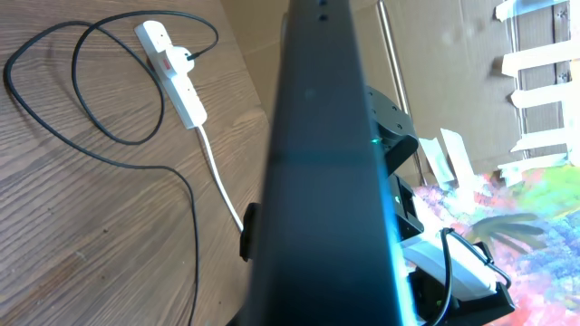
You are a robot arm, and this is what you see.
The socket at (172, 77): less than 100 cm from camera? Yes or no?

Yes

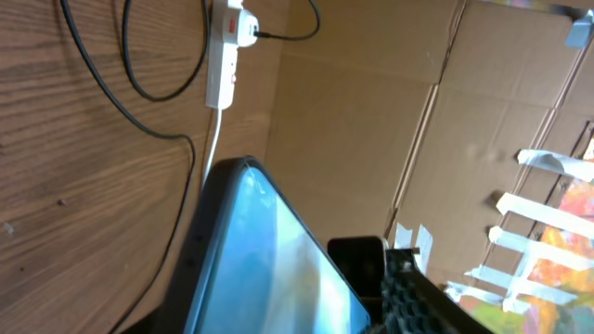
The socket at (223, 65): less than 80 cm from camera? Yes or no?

Yes

